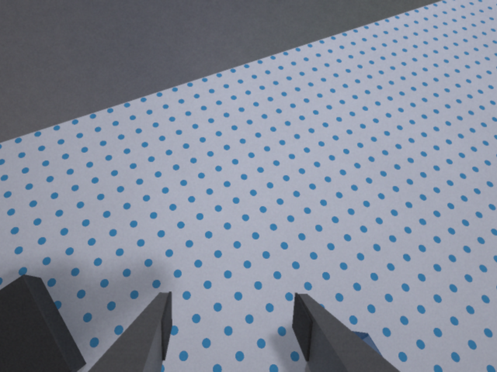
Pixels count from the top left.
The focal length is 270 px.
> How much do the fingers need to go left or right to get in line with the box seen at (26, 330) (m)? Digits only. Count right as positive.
-0.114
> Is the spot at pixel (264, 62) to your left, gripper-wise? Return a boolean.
False
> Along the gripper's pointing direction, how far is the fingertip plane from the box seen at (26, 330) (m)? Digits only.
0.031
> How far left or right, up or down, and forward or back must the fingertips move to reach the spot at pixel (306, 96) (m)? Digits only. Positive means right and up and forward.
0.082, 0.108, 0.171
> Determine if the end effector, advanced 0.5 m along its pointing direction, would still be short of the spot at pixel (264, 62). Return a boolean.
False
